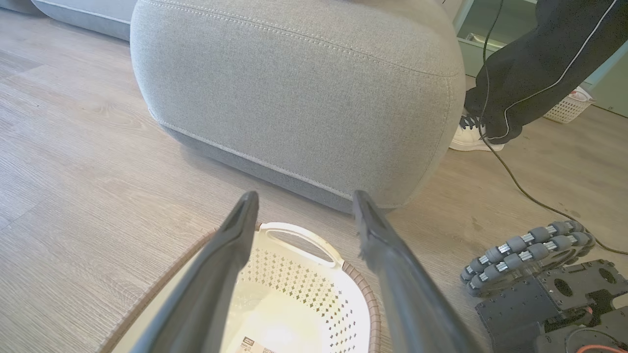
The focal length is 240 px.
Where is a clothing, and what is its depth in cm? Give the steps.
Pixel: (543, 64)
Edge pixels: (525, 34), (574, 87)
Span in pixels = sqrt((574 - 525)^2 + (87 - 34)^2) = 72 px
Physical span ≈ 18.6 cm
Depth = focal length * physical span / span in pixels = 240 * 18.6 / 72 = 62.0 cm
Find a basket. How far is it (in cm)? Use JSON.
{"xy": [567, 109], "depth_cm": 110.6}
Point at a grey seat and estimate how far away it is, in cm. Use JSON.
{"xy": [308, 88], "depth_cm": 33.0}
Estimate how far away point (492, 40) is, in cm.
134.9
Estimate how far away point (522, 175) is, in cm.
77.3
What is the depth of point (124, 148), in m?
0.569
